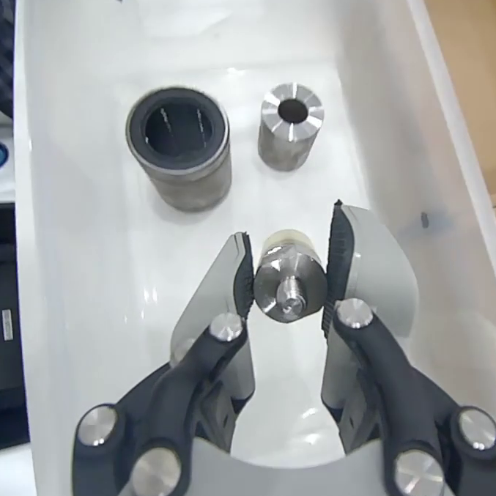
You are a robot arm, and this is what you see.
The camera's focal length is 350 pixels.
the smaller steel collet measured length (centimeters) ... 6
